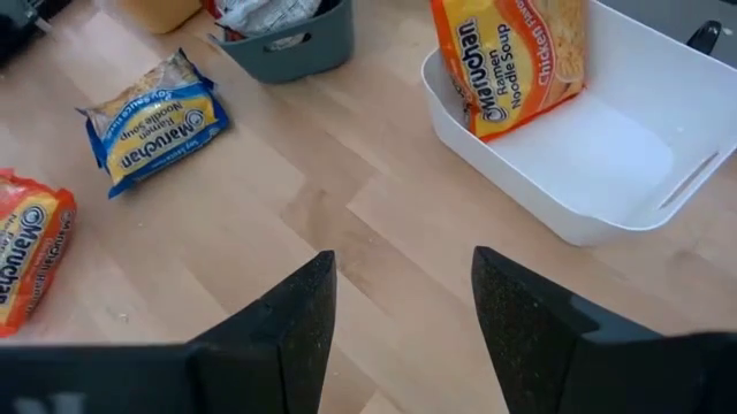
[request] Which is nearer to us in this shot, the spot at pixel [13, 267] or the spot at pixel [592, 240]? Reply in plain English.
[reply] Pretty sure it's the spot at pixel [592, 240].
[request] Work out how far the white bin located at [599, 162] is from the camera's viewpoint. Reply in plain English.
[reply] I'd estimate 31.9 cm.
[request] Please verify whether the lens is less than 18 cm from the spot at pixel [415, 389].
[reply] No
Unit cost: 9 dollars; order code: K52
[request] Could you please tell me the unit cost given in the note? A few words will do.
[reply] 9 dollars
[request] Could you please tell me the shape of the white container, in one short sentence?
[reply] It is roughly rectangular with rounded corners.
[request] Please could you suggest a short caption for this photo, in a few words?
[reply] Gripper above noodle packets and bins
[request] How far away does the orange-yellow noodle packet located at [506, 58] sit from the point where this was shot? Reply in plain English.
[reply] It's roughly 29.2 cm from the lens.
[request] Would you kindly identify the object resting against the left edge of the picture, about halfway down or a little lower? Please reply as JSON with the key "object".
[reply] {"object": "packet of instant noodles"}
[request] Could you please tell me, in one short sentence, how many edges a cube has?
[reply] A cube has twelve edges.
